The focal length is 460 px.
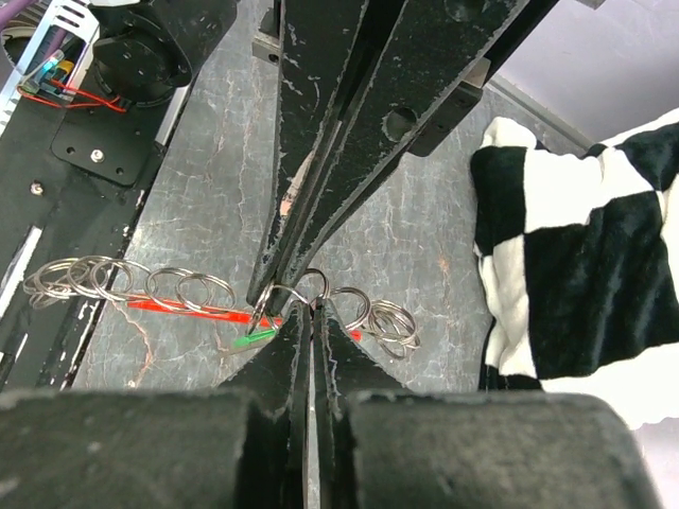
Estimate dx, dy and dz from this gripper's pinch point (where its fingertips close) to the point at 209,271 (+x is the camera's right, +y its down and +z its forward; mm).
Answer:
(-111, -1, 267)

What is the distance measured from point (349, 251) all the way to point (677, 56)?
0.515 m

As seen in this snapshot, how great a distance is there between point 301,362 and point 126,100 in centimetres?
37.1

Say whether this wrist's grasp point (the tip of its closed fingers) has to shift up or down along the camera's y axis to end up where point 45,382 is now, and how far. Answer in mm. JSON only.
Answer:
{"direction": "down", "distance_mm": 82}

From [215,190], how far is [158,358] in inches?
6.33

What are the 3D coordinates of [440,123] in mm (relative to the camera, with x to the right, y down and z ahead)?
(34, -45, 159)

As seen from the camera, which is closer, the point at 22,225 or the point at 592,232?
the point at 22,225

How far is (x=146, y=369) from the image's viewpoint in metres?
0.379

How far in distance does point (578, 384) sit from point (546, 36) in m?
0.459

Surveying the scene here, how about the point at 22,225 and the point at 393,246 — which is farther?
the point at 393,246

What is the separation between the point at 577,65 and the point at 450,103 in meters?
0.643

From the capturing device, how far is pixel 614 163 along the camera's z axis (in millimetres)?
504

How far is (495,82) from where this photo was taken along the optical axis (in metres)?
0.675

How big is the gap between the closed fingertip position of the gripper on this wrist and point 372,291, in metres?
0.353

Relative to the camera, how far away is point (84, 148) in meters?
0.368

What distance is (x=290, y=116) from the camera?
0.393 ft

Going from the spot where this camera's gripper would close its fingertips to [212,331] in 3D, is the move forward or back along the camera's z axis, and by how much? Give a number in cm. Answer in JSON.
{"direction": "forward", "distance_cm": 26.1}

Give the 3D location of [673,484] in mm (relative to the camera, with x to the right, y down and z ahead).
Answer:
(444, 307, 627)

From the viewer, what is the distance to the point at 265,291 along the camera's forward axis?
0.495 ft

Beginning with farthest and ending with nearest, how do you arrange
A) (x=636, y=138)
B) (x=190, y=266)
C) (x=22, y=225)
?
(x=636, y=138) → (x=190, y=266) → (x=22, y=225)

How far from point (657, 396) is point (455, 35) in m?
0.521

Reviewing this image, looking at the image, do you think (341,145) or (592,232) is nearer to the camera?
(341,145)

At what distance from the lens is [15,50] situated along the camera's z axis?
359 mm

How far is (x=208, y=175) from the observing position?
42.6 centimetres

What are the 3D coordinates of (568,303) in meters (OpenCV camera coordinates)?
(0.227, 0.049, 0.466)

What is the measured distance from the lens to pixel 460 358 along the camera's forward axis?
548 mm

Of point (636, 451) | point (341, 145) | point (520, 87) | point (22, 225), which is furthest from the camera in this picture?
point (520, 87)
